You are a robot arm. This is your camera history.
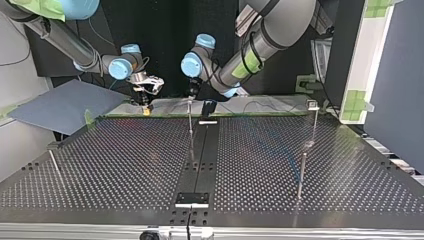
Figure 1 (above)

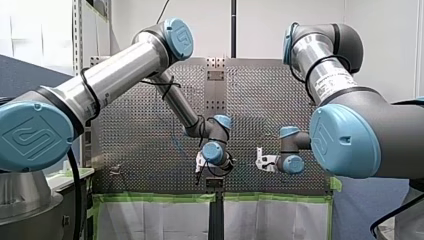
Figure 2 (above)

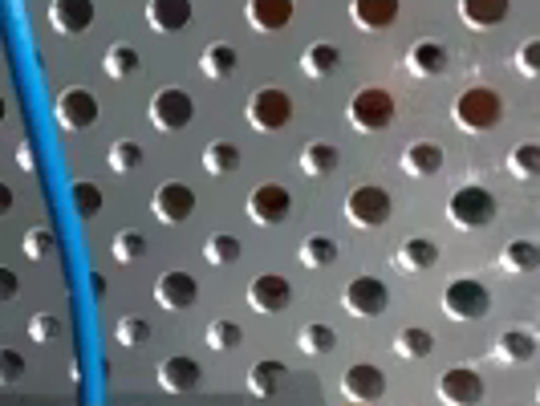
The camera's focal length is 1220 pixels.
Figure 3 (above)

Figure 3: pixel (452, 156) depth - 25.1 centimeters
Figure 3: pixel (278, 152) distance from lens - 25.3 centimeters
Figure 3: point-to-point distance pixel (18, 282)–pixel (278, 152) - 6.7 centimeters
